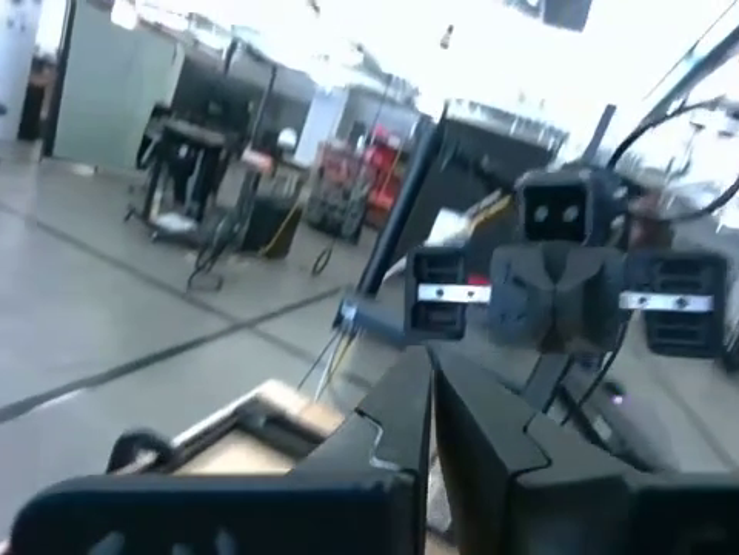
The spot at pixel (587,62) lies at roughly 12.8 feet from the camera.
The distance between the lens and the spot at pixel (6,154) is 15.5 feet.
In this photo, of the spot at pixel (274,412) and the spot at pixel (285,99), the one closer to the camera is the spot at pixel (274,412).
